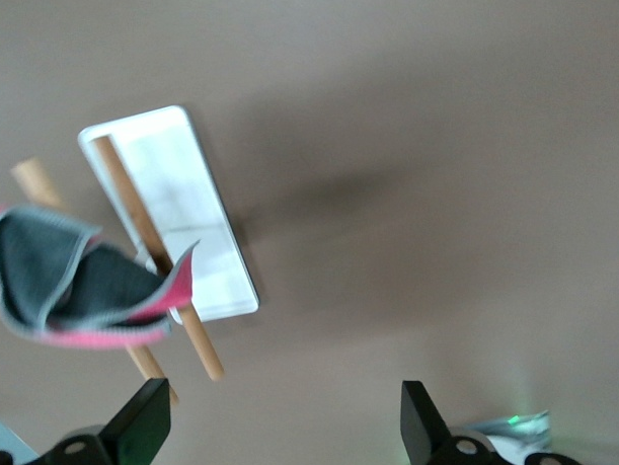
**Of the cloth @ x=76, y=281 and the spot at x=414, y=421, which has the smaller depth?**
Should be the spot at x=414, y=421.

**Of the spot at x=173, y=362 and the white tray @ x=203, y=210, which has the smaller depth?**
Should be the white tray @ x=203, y=210.

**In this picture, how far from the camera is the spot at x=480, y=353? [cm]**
The camera is 49.1 centimeters from the spot at x=480, y=353.

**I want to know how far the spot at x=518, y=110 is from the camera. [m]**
0.357 meters from the camera.

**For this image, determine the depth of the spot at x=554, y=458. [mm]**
Depth: 95 millimeters.

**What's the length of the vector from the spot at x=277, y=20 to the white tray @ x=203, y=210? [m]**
Estimated: 0.191 meters.

